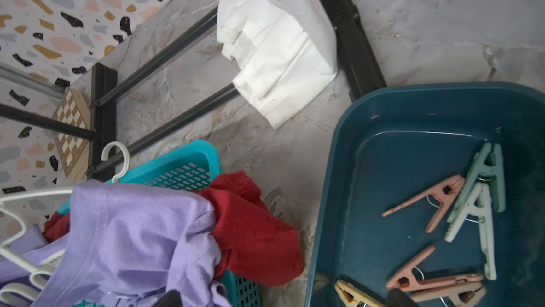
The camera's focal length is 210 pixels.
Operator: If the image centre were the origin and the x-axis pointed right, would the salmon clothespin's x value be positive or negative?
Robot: positive
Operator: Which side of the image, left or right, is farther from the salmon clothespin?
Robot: left
